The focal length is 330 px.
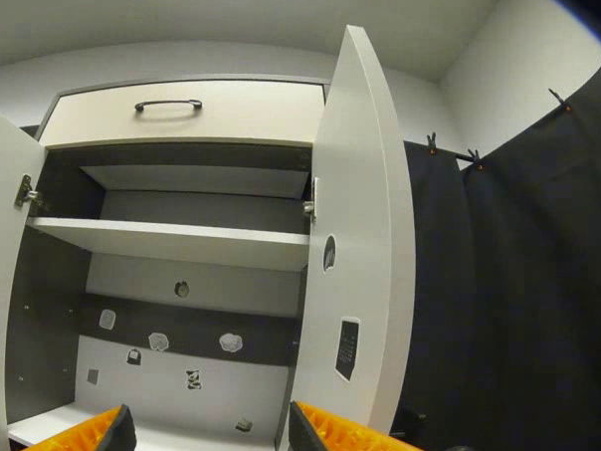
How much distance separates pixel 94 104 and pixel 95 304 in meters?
0.519

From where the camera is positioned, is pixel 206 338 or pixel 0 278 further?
pixel 206 338

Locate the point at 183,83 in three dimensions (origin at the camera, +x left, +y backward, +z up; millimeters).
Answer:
(195, -516, 311)

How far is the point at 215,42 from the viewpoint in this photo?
1.606 meters

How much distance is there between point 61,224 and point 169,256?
0.793ft

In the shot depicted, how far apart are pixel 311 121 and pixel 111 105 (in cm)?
37.1

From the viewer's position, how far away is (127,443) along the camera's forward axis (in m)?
0.094

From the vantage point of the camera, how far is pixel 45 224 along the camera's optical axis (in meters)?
0.416

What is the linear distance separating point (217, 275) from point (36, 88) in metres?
1.822

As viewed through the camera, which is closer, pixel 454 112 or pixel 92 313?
pixel 92 313

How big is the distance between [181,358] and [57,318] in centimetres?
29.6

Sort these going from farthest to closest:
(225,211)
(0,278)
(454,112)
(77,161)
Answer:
(454,112) → (225,211) → (77,161) → (0,278)

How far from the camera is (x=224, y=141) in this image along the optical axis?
0.474m

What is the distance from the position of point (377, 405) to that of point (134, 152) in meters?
0.544

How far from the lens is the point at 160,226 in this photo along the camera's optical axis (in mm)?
431

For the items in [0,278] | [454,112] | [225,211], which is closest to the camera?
[0,278]

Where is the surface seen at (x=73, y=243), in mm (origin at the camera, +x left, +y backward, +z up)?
(479, -551, -33)

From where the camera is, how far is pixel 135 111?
0.484 m

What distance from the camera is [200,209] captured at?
699 mm

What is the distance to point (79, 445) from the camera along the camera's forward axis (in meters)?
0.067

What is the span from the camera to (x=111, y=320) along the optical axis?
1.970ft

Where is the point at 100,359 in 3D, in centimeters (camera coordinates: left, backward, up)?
(44.5, -56.3, -35.2)

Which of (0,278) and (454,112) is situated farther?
(454,112)
